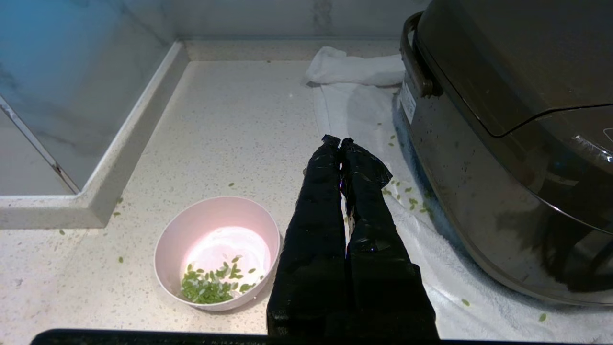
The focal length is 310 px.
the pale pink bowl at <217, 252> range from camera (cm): 34
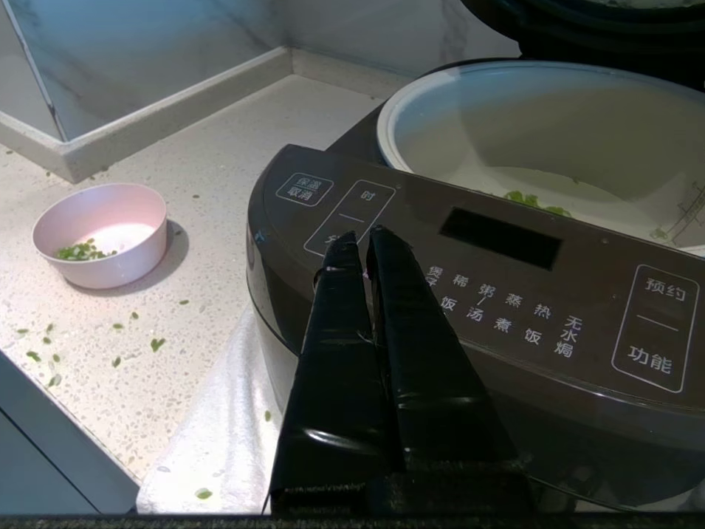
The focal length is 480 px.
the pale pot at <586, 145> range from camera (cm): 40
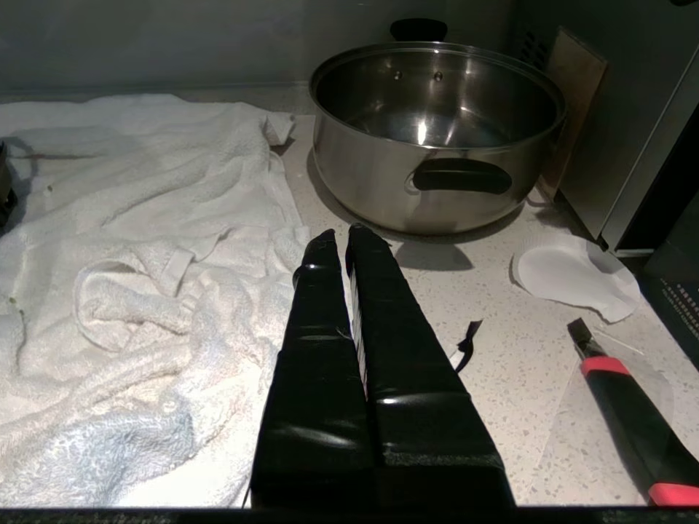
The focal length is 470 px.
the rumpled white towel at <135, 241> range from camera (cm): 44
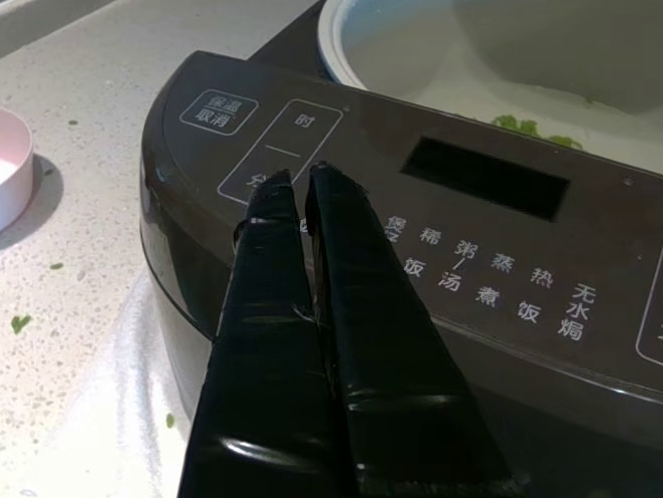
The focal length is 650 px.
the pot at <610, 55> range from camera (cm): 40
